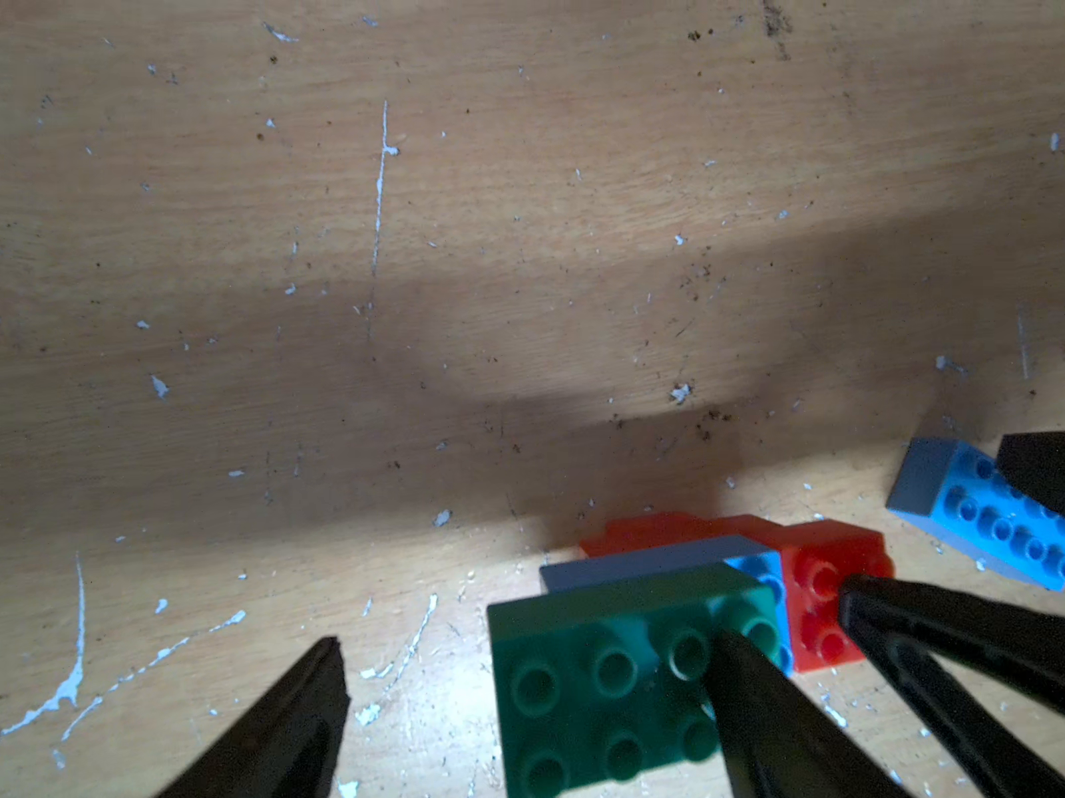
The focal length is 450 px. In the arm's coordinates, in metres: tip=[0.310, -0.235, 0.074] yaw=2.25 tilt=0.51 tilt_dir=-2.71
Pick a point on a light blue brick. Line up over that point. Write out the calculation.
Light blue brick: pixel (950, 494)
Where the gripper would land: (517, 656)
Error right in the picture ≈ 0.163 m
Error up in the picture ≈ 0.022 m
Picture right, in the arm's axes = (cos(yaw), sin(yaw)) = (cos(2.25), sin(2.25)) = (-0.628, 0.778)
Picture up, in the arm's axes = (-sin(yaw), cos(yaw)) = (-0.778, -0.628)
Move = error right × picture right + error up × picture up = 0.163 × (-0.628, 0.778) + 0.022 × (-0.778, -0.628) = (-0.119, 0.113) m
New position = tip + move = (0.310, -0.235) + (-0.119, 0.113) = (0.191, -0.122) m
Distance to move = √((-0.119)² + 0.113²) = 0.164 m
Lined up to begin with (within 0.02 m)? 0.164 ≥ 0.02, so no
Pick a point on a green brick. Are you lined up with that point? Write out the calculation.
Green brick: pixel (600, 655)
Where the gripper would land: (517, 656)
Error right in the picture ≈ 0.012 m
Error up in the picture ≈ 0.008 m
Picture right, in the arm's axes = (cos(yaw), sin(yaw)) = (cos(2.25), sin(2.25)) = (-0.628, 0.778)
Picture up, in the arm's axes = (-sin(yaw), cos(yaw)) = (-0.778, -0.628)
Move = error right × picture right + error up × picture up = 0.012 × (-0.628, 0.778) + 0.008 × (-0.778, -0.628) = (-0.014, 0.004) m
New position = tip + move = (0.310, -0.235) + (-0.014, 0.004) = (0.296, -0.231) m
Distance to move = √((-0.014)² + 0.004²) = 0.015 m
Lined up (within 0.02 m)? 0.015 < 0.02, so yes
